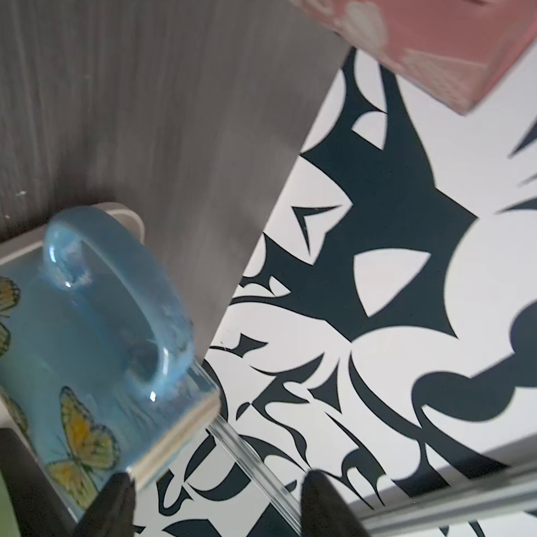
### Am I to the right of the blue handle, meaning I should slide left?
yes

### Determine the axial distance between the fingertips and the blue butterfly mug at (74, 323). Measure in centimetres. Reply in plain English.
I'd say 8.1 centimetres.

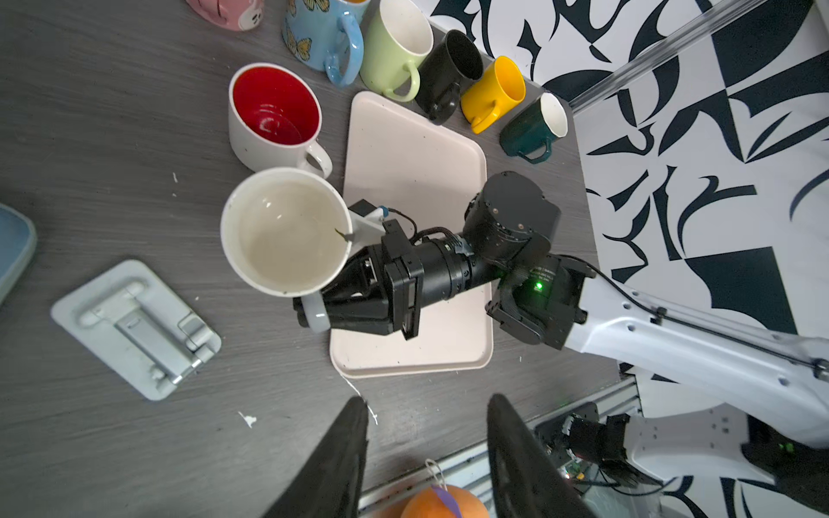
### Am I to the right of the white ceramic mug at (274, 114), meaning I should slide left?
yes

### Determine the axial distance between the fingertips and the white ceramic mug at (274, 114). Measure in centimetres. Reply in plain English.
I'd say 32.6 centimetres.

